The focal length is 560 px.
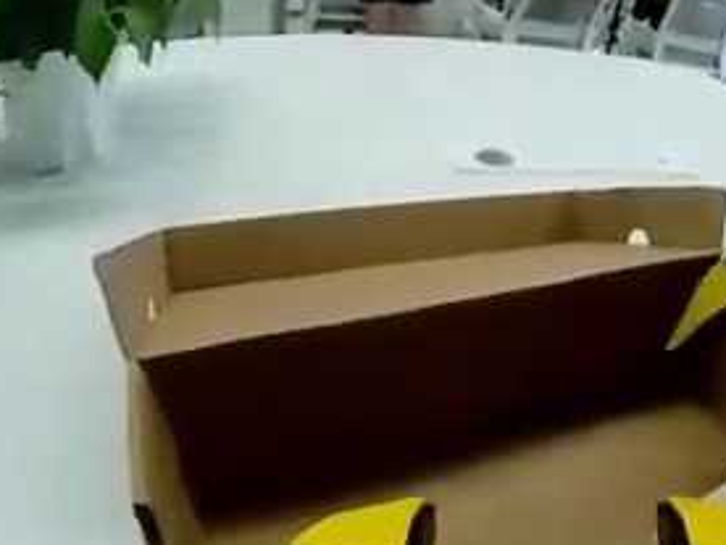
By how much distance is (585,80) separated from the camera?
844mm

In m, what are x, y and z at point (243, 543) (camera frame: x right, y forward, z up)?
(-0.062, 0.227, -0.118)

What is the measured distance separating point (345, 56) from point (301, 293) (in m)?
0.701

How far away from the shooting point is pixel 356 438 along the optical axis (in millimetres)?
248

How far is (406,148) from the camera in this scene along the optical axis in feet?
1.878

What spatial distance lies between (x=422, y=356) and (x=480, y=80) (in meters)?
0.670

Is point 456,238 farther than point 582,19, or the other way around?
point 582,19

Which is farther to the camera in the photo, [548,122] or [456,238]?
[548,122]

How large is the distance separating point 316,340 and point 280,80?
2.087 feet

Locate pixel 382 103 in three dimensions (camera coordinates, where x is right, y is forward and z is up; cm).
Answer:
(1.8, 68.9, 21.2)

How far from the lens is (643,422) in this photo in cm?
26.9

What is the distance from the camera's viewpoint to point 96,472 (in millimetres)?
255

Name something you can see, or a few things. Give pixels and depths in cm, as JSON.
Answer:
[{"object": "shoe box", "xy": [427, 398], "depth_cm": 24.7}]

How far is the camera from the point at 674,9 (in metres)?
2.489

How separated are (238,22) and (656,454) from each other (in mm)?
3156

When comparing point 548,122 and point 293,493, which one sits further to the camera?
point 548,122

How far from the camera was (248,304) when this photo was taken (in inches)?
10.97

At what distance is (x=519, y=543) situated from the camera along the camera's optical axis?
0.720 ft
